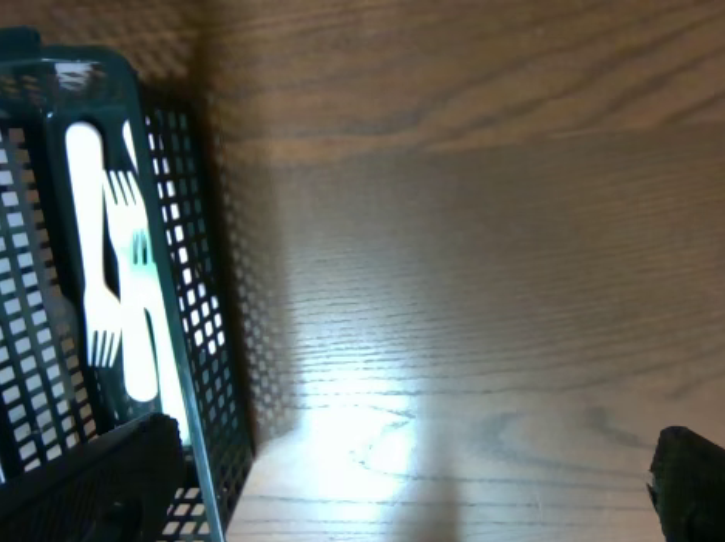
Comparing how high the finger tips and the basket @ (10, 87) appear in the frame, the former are lower.
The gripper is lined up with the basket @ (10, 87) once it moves 207 mm to the left and 53 mm up.
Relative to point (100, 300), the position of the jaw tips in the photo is lower.
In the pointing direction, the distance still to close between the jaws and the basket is 198 mm.
